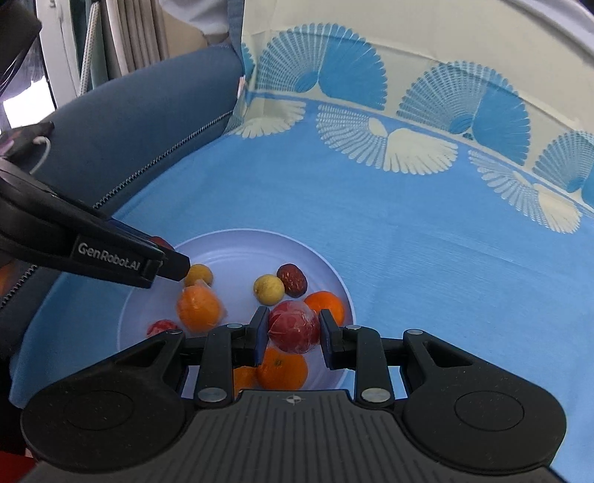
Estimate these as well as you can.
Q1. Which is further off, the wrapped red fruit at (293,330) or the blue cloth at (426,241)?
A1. The blue cloth

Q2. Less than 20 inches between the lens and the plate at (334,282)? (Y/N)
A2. Y

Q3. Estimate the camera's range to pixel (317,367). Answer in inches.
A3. 7.7 inches

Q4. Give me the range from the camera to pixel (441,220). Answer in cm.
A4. 32.6 centimeters

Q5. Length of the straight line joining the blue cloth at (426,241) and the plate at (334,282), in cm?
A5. 14.2 centimeters

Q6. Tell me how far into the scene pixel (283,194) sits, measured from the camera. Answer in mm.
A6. 365 millimeters

